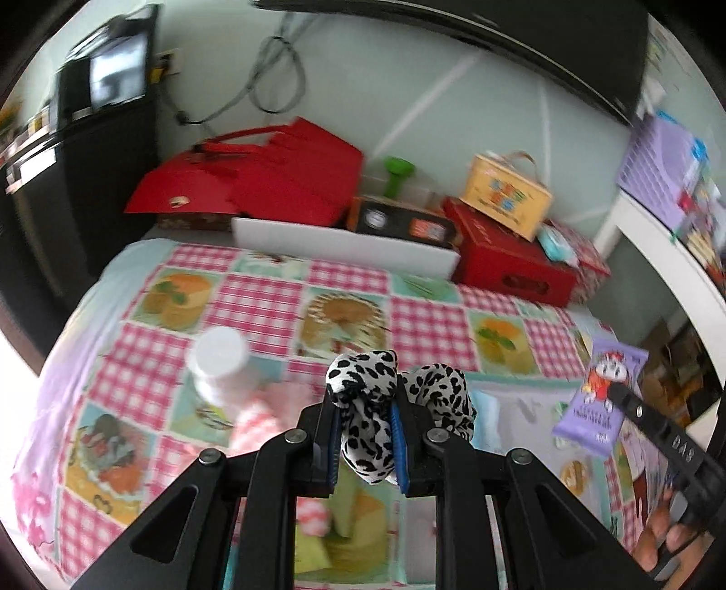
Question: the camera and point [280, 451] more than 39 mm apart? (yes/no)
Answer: Yes.

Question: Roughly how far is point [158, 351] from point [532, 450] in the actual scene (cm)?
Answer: 47.3 cm.

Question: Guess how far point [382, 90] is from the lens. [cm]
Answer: 50.0 cm.

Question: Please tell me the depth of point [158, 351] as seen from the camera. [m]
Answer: 0.270 m.

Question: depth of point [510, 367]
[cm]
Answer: 35.4 cm.

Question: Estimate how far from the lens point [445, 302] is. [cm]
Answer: 41.7 cm.

